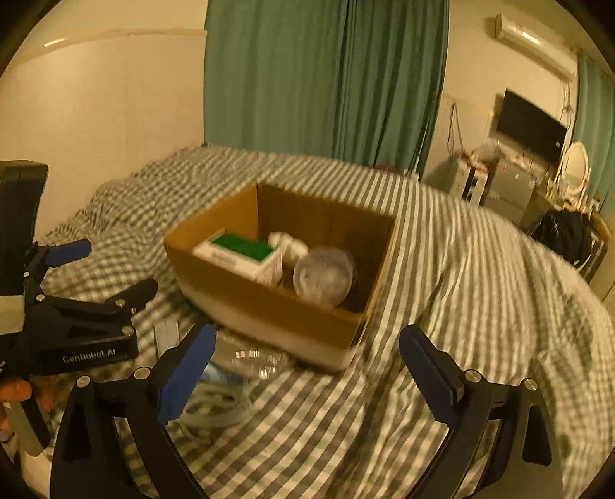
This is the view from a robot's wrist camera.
<question>For this image, determine the depth of pixel column 272, row 428. I need it in millimetres. Number only.</question>
<answer>169</answer>
<question>What's the camera's distance to pixel column 435, row 312 in millimetres? Number only.</question>
<answer>278</answer>
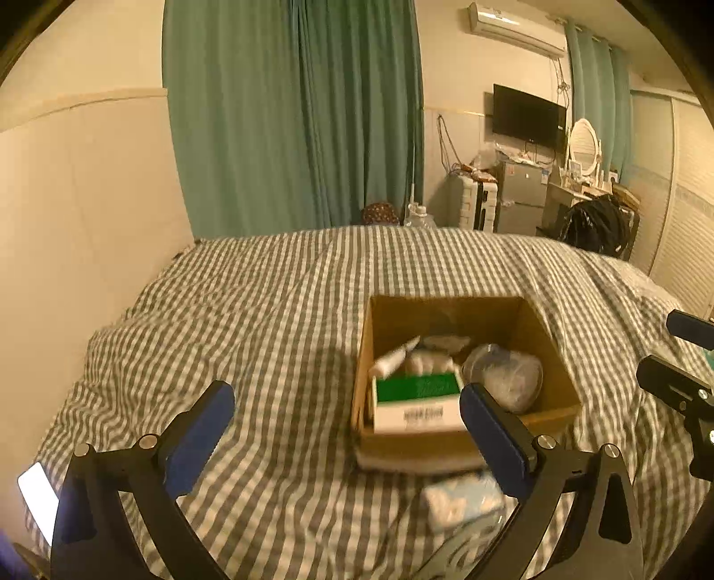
<question>For this image, determine the depth of pixel column 237, row 322. I need it in millimetres. Number only.</question>
<answer>443</answer>
<question>What's the camera's distance to pixel column 443, row 160 in millimetres? Number only.</question>
<answer>1901</answer>
